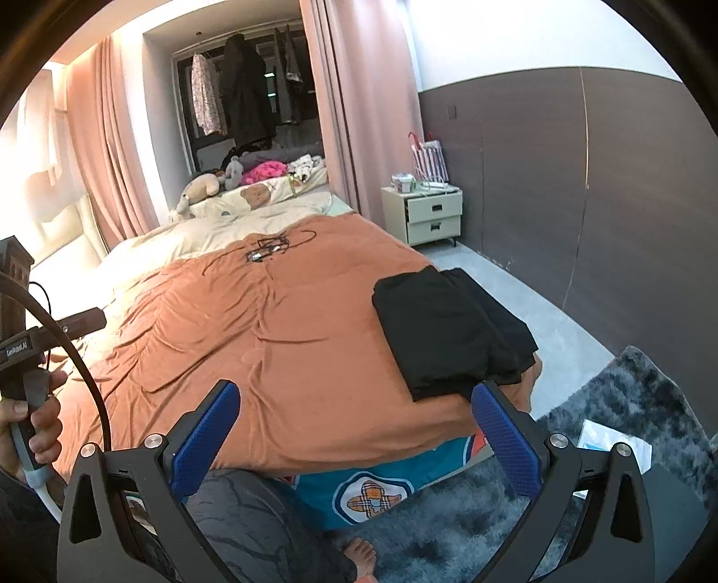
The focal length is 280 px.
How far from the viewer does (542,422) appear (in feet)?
2.102

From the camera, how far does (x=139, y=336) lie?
549mm

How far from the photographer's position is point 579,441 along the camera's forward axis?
1.754 feet
